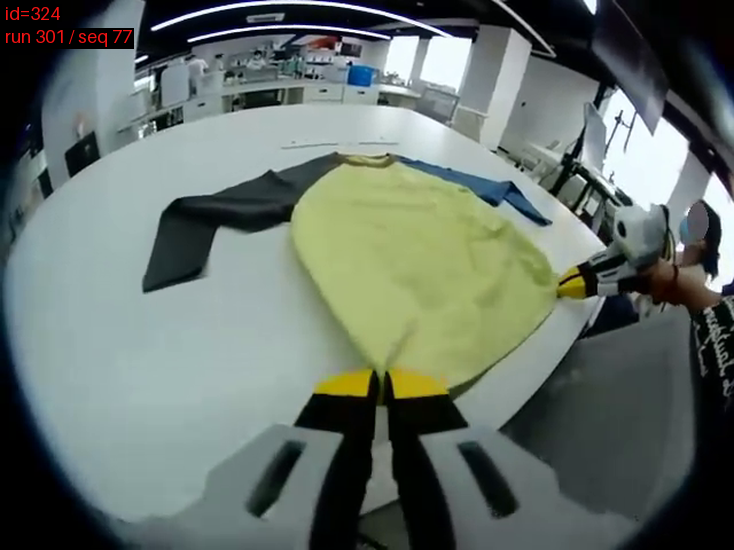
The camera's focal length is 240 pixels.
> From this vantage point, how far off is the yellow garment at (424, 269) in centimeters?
24.5cm
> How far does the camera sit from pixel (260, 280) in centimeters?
21.8cm
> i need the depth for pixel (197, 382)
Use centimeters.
13.7cm
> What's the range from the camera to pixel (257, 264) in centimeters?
23.0cm
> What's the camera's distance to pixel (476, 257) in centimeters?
27.8cm
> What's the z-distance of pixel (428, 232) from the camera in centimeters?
29.5cm
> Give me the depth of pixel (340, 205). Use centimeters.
30.2cm
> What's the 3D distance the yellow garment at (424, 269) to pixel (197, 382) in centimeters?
23.7cm
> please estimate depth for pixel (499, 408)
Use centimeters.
16.6cm
